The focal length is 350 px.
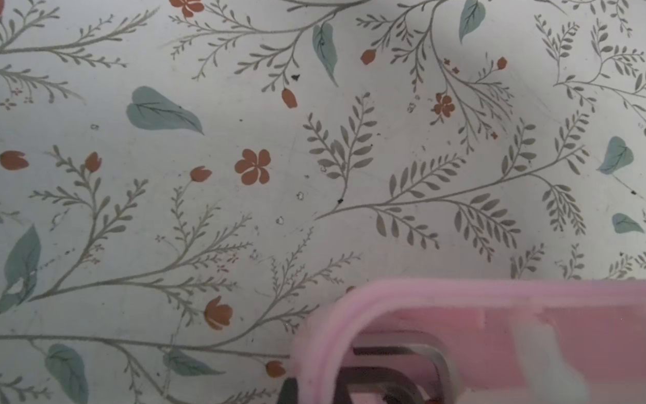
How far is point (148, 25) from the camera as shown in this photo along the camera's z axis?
156 mm

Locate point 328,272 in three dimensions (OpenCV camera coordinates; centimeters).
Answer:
(0.2, 2.9, 15.6)

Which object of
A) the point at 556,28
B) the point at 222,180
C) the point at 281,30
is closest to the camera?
the point at 222,180

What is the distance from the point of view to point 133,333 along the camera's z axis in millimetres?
131

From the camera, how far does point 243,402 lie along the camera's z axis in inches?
5.38

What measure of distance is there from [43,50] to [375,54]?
15.2cm

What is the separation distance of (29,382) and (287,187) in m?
0.12

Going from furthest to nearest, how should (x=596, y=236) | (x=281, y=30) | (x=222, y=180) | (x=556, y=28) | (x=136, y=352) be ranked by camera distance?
(x=556, y=28)
(x=596, y=236)
(x=281, y=30)
(x=222, y=180)
(x=136, y=352)

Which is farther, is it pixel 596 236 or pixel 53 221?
pixel 596 236

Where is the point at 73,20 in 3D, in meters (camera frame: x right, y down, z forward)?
(-0.109, -0.074, 0.148)

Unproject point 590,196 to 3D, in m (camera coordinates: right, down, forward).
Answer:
(0.153, -0.003, 0.204)

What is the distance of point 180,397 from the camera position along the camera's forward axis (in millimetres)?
131

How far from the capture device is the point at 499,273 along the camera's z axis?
0.587 feet

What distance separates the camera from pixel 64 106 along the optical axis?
0.14 m

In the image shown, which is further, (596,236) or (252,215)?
(596,236)

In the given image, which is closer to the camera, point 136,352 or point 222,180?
point 136,352

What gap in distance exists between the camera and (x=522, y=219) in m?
0.19

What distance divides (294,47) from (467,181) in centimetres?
11.0

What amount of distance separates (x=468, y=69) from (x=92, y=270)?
0.21 metres

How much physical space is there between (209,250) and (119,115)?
0.217ft

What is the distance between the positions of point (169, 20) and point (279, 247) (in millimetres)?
111

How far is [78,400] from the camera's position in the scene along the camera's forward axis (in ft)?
0.40

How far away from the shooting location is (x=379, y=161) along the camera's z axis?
173 mm
